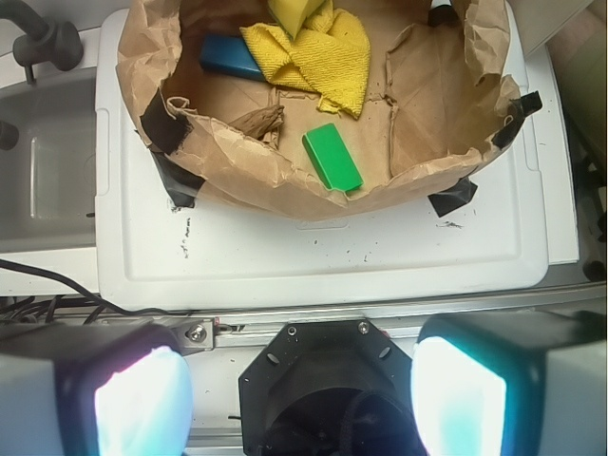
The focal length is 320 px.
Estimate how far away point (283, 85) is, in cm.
28.6
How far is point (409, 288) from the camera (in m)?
0.272
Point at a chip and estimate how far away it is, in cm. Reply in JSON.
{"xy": [258, 122], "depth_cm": 26.1}
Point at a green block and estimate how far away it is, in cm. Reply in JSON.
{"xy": [332, 158], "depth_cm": 26.9}
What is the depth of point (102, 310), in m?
0.283
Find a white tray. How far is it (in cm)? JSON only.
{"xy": [313, 256], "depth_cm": 27.8}
